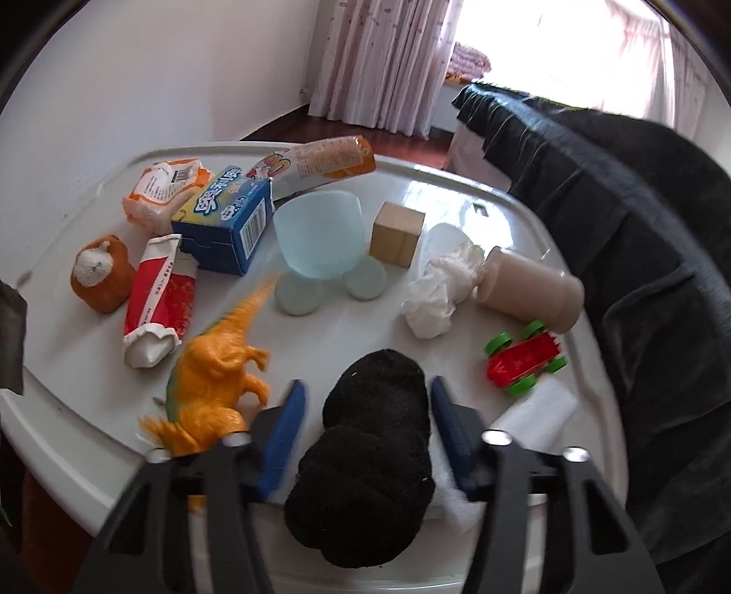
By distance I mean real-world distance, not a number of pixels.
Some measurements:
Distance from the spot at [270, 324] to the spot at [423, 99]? It's about 1.87 m.
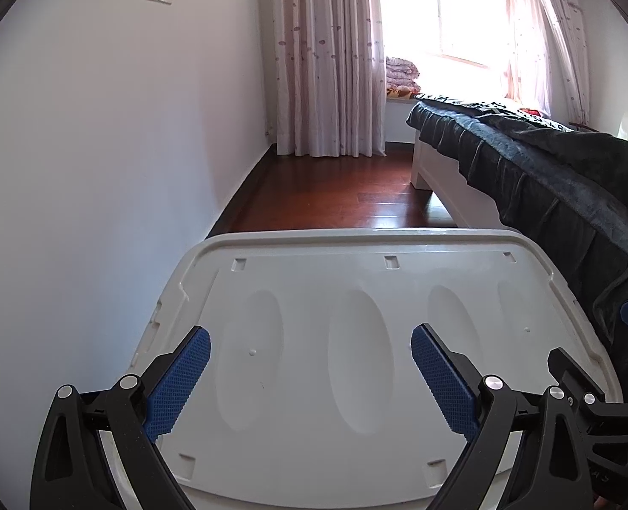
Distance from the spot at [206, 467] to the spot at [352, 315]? It's about 0.23 m.
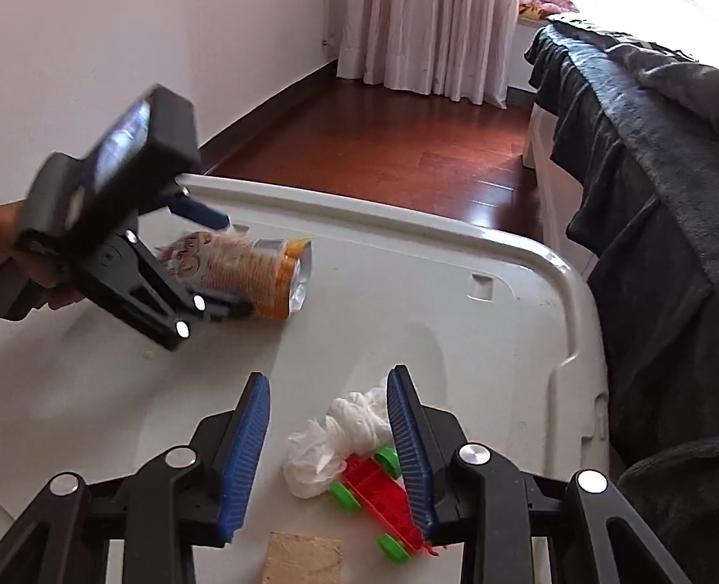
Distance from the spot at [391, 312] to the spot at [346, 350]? It's about 0.05 m.
